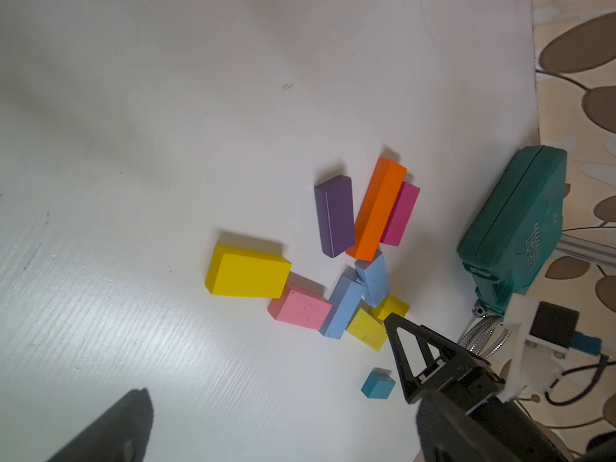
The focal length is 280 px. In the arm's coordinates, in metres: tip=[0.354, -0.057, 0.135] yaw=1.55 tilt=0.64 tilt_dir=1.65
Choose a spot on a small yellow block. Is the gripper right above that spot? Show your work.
Small yellow block: pixel (245, 273)
Going straight down, the gripper lands at: (178, 268)
Error right in the image ~ 0.040 m
Error up in the image ~ -0.010 m
Image right, in the arm's axes = (cos(yaw), sin(yaw)) = (cos(1.55), sin(1.55)) = (0.021, 1.000)
Image up, in the arm's axes = (-sin(yaw), cos(yaw)) = (-1.000, 0.021)
Move = error right * image right + error up * image up = 0.040 * (0.021, 1.000) + (-0.010) * (-1.000, 0.021) = (0.011, 0.040) m
Target = tip + move = (0.354, -0.057) + (0.011, 0.040) = (0.365, -0.017) m
Distance to move = sqrt(0.011**2 + 0.040**2) = 0.041 m
Lined up (within 0.02 m)? 0.041 >= 0.02, so no
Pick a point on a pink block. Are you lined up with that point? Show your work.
Pink block: pixel (408, 192)
Going straight down, the gripper lands at: (178, 268)
Error right in the image ~ 0.217 m
Error up in the image ~ 0.022 m
Image right, in the arm's axes = (cos(yaw), sin(yaw)) = (cos(1.55), sin(1.55)) = (0.021, 1.000)
Image up, in the arm's axes = (-sin(yaw), cos(yaw)) = (-1.000, 0.021)
Move = error right * image right + error up * image up = 0.217 * (0.021, 1.000) + 0.022 * (-1.000, 0.021) = (-0.017, 0.217) m
Target = tip + move = (0.354, -0.057) + (-0.017, 0.217) = (0.337, 0.160) m
Distance to move = sqrt((-0.017)**2 + 0.217**2) = 0.218 m
Lined up (within 0.02 m)? 0.218 >= 0.02, so no
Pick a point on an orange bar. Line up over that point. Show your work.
Orange bar: pixel (389, 173)
Going straight down, the gripper lands at: (178, 268)
Error right in the image ~ 0.185 m
Error up in the image ~ 0.042 m
Image right, in the arm's axes = (cos(yaw), sin(yaw)) = (cos(1.55), sin(1.55)) = (0.021, 1.000)
Image up, in the arm's axes = (-sin(yaw), cos(yaw)) = (-1.000, 0.021)
Move = error right * image right + error up * image up = 0.185 * (0.021, 1.000) + 0.042 * (-1.000, 0.021) = (-0.038, 0.186) m
Target = tip + move = (0.354, -0.057) + (-0.038, 0.186) = (0.316, 0.129) m
Distance to move = sqrt((-0.038)**2 + 0.186**2) = 0.190 m
Lined up to begin with (within 0.02 m)? 0.190 >= 0.02, so no
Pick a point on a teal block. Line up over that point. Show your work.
Teal block: pixel (378, 385)
Going straight down, the gripper lands at: (178, 268)
Error right in the image ~ 0.231 m
Error up in the image ~ -0.235 m
Image right, in the arm's axes = (cos(yaw), sin(yaw)) = (cos(1.55), sin(1.55)) = (0.021, 1.000)
Image up, in the arm's axes = (-sin(yaw), cos(yaw)) = (-1.000, 0.021)
Move = error right * image right + error up * image up = 0.231 * (0.021, 1.000) + (-0.235) * (-1.000, 0.021) = (0.240, 0.226) m
Target = tip + move = (0.354, -0.057) + (0.240, 0.226) = (0.594, 0.169) m
Distance to move = sqrt(0.240**2 + 0.226**2) = 0.330 m
Lined up to begin with (within 0.02 m)? 0.330 >= 0.02, so no
